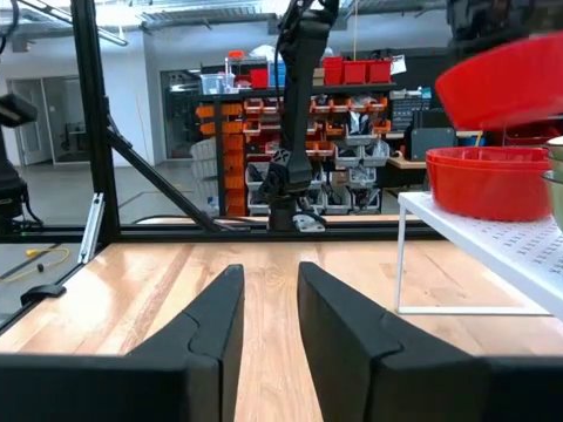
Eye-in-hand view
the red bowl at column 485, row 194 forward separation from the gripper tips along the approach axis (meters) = 0.206
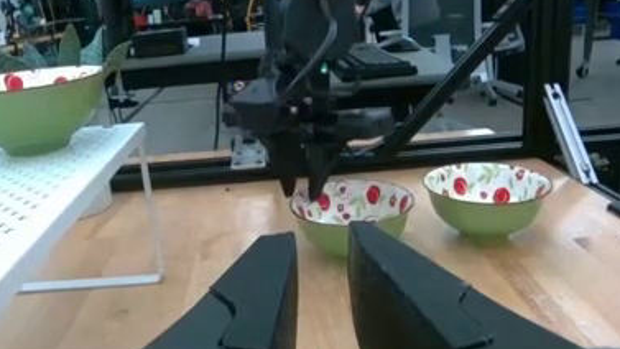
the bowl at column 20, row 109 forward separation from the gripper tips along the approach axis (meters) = 0.249
